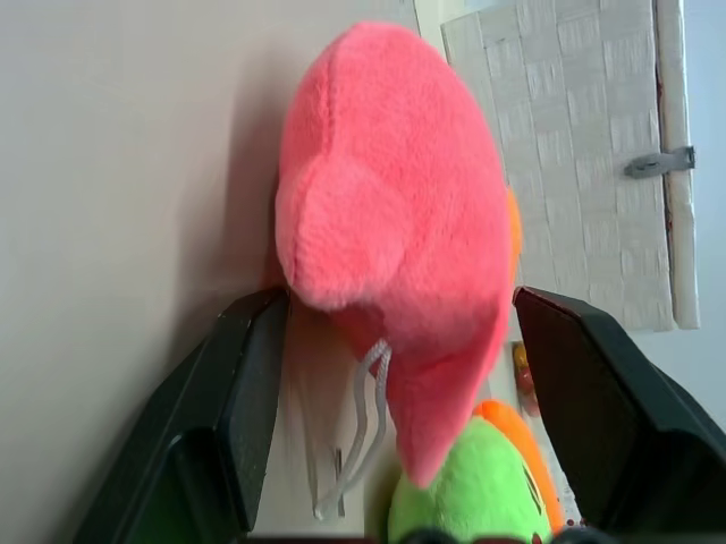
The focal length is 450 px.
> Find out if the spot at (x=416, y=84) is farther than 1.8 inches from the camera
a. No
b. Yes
b.
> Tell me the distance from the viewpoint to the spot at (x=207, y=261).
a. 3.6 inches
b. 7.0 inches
a.
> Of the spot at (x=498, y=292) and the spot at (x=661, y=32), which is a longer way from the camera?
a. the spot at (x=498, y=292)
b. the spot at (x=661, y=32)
b.
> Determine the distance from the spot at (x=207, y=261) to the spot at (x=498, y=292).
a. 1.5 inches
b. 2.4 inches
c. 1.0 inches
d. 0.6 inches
b.
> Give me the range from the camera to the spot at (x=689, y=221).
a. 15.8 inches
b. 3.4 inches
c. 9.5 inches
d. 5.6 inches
a.
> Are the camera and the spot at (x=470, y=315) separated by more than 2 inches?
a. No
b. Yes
b.
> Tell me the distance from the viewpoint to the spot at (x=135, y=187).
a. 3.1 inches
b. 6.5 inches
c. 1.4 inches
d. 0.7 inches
a.
